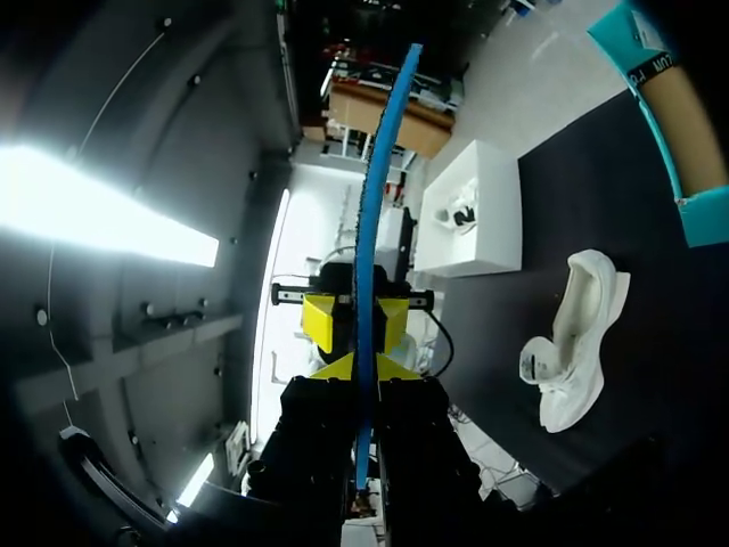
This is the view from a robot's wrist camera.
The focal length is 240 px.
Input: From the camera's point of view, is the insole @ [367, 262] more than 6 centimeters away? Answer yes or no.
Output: yes
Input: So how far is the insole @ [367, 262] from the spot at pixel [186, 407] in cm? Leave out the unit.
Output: 477
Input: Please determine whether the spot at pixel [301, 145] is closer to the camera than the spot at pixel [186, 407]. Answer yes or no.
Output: no
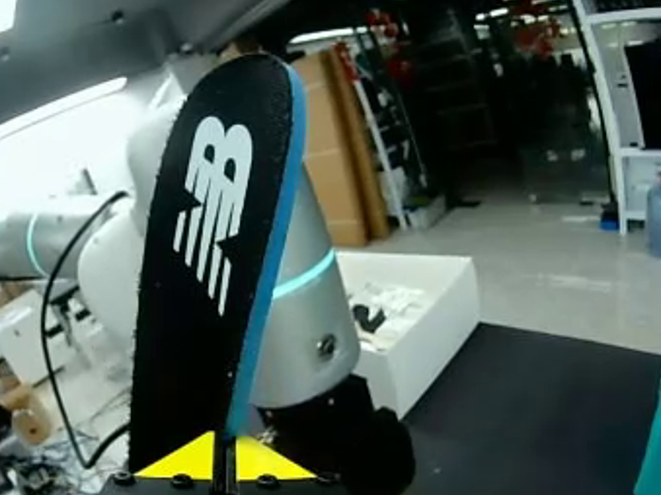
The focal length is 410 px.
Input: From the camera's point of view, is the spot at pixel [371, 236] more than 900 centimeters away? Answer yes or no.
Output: no
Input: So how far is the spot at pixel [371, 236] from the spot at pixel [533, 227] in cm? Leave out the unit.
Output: 148
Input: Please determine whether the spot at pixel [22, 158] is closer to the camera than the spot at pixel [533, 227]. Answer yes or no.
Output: no
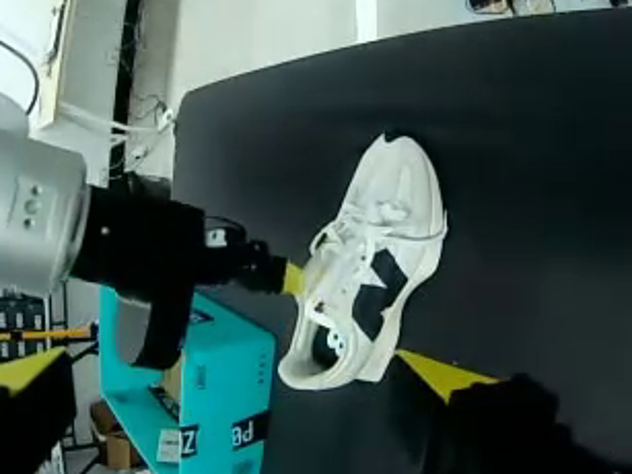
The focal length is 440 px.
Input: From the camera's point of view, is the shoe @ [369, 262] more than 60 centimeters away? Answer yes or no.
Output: no
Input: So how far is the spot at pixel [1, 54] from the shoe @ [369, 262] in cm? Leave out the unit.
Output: 325
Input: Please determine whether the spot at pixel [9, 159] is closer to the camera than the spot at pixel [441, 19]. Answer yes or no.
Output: yes
